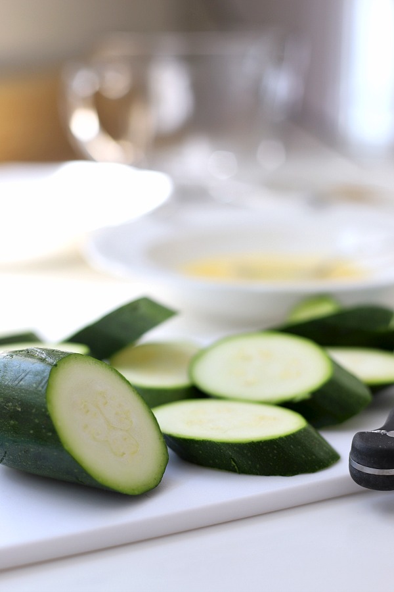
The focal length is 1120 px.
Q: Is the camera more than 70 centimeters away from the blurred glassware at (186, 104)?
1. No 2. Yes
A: 2.
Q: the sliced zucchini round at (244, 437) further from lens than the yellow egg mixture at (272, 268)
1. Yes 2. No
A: 2.
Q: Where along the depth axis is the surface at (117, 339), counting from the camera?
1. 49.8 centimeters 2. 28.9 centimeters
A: 1.
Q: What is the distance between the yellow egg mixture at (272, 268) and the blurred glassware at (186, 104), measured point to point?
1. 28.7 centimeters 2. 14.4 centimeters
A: 1.
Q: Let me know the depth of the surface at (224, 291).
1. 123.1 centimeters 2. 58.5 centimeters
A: 2.
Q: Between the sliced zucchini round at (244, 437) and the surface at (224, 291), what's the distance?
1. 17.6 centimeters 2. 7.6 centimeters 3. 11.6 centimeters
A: 1.
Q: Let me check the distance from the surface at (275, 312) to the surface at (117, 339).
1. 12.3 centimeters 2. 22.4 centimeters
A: 1.
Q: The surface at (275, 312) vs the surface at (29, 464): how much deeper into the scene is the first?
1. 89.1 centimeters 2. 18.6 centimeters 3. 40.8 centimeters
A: 2.
